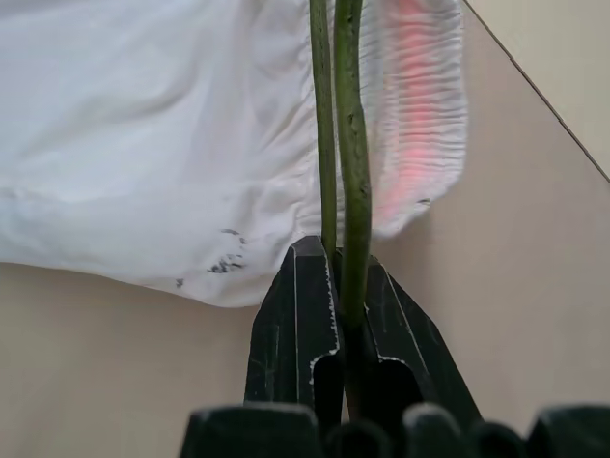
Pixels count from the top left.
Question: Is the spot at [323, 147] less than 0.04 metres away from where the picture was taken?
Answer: no

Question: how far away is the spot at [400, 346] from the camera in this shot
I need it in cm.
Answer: 6.0 centimetres from the camera.

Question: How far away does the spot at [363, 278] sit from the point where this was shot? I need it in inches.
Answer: 2.6 inches, roughly.

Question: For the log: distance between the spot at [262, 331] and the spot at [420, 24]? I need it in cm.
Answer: I'd say 10.1 centimetres.

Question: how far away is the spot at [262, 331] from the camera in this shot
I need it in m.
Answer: Roughly 0.063 metres.

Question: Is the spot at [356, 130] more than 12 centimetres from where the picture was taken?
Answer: no

